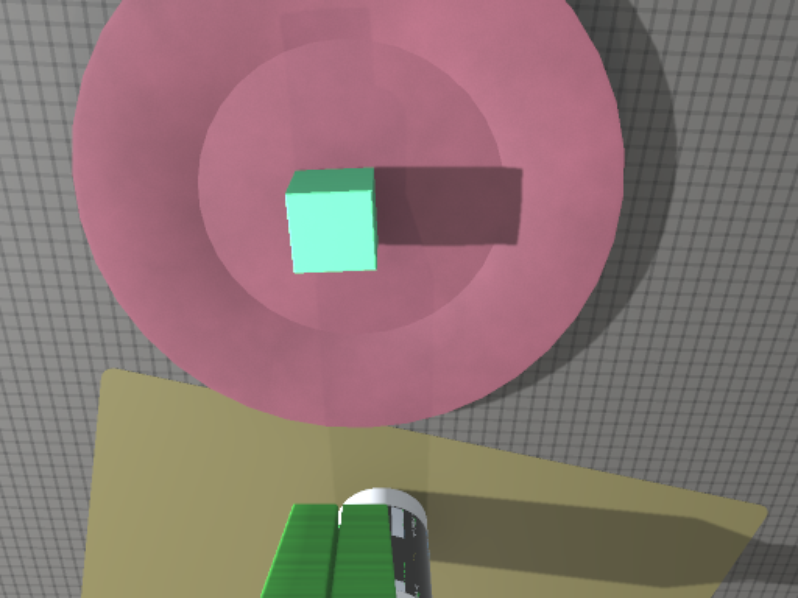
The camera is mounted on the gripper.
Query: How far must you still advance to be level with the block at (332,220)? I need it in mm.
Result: In the pointing direction, the distance still to close between the jaws and the block at (332,220) is 211 millimeters.
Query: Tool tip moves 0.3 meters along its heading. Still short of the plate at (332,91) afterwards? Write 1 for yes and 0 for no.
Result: 0
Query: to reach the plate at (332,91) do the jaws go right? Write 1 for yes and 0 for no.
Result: 0
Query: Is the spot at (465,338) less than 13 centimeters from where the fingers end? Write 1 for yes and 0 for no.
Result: 0
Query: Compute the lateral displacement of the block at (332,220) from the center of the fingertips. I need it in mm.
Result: To be in line with the block at (332,220), the fingertips should slide 24 millimeters left.
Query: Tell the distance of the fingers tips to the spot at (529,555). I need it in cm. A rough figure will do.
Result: From the fingertips, the distance to the spot at (529,555) comes to 39 centimeters.
